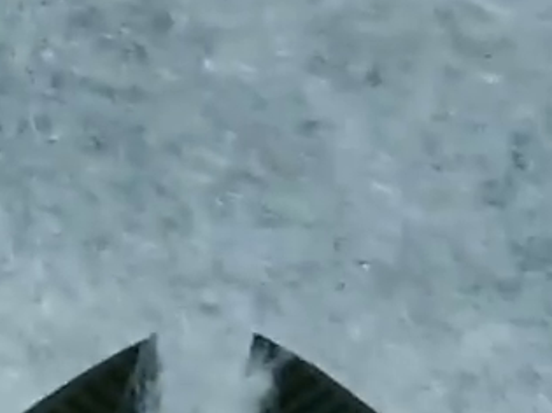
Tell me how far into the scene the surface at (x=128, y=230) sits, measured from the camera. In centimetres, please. 15.8 centimetres
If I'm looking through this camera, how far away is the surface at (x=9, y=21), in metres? 0.148 metres
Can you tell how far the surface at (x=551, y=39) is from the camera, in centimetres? 13.1 centimetres
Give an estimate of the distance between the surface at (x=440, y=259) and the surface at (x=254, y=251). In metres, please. 0.034 metres
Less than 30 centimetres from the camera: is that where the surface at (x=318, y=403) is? Yes
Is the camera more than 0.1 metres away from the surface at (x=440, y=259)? Yes
